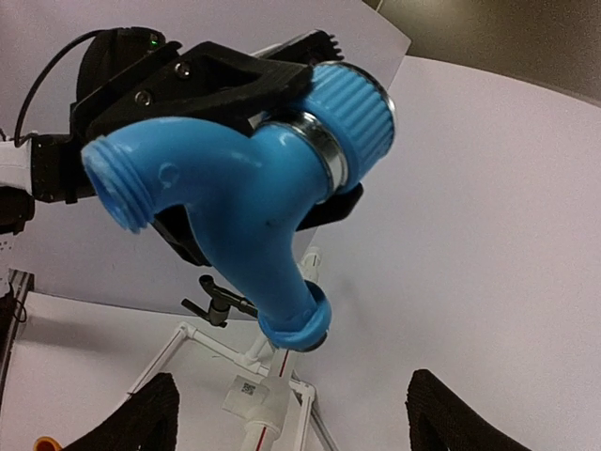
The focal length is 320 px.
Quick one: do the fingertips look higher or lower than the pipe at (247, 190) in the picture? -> In the picture, the fingertips appear lower than the pipe at (247, 190).
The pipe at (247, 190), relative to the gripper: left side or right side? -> Hmm, left.
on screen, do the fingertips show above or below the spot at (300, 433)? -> The fingertips appear above the spot at (300, 433) in the 2D image.
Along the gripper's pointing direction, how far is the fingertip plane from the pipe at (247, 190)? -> Around 0.9 centimeters to go.
